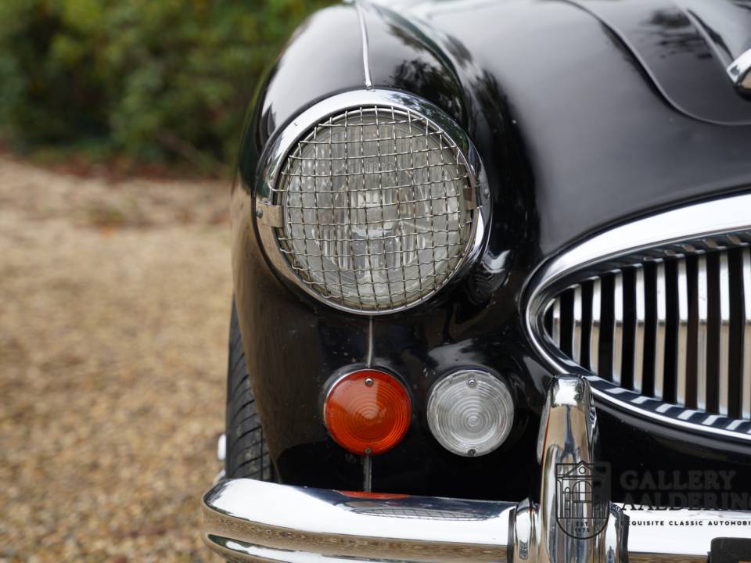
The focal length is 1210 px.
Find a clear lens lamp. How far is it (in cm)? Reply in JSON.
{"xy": [470, 412], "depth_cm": 102.1}
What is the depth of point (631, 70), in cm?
111.7
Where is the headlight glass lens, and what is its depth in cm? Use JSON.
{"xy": [375, 208], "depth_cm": 100.2}
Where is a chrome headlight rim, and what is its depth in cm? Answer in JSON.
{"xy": [335, 108], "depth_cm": 99.5}
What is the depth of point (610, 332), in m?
1.036
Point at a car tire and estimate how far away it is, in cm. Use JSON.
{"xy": [243, 417], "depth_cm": 120.3}
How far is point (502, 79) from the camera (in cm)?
114.3
